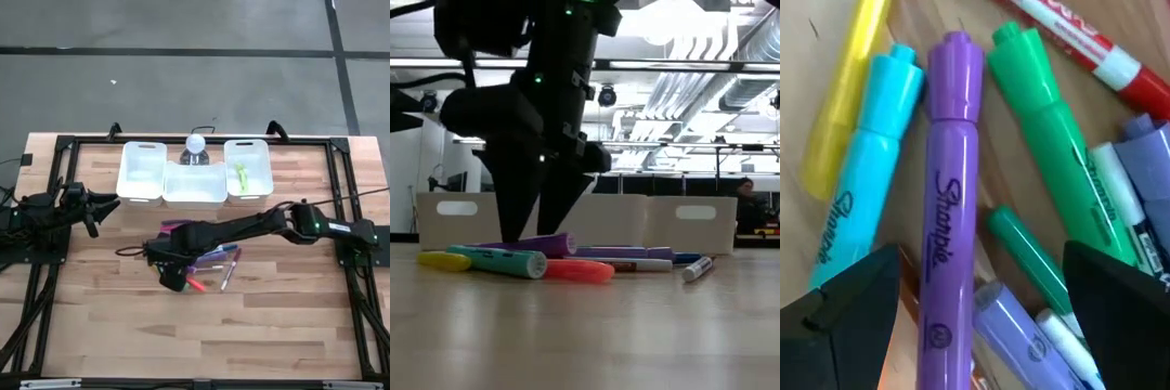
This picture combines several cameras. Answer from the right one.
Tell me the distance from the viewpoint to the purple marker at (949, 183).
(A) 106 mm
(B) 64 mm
A

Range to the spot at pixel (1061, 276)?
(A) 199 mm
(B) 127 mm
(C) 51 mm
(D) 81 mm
B

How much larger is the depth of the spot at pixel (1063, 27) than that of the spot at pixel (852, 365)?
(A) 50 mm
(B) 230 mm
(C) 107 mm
A

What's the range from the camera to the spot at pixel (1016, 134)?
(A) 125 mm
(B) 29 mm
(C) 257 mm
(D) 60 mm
A

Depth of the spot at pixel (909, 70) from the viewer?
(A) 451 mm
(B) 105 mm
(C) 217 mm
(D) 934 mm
B

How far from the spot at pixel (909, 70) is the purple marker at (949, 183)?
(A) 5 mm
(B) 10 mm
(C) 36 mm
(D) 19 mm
C

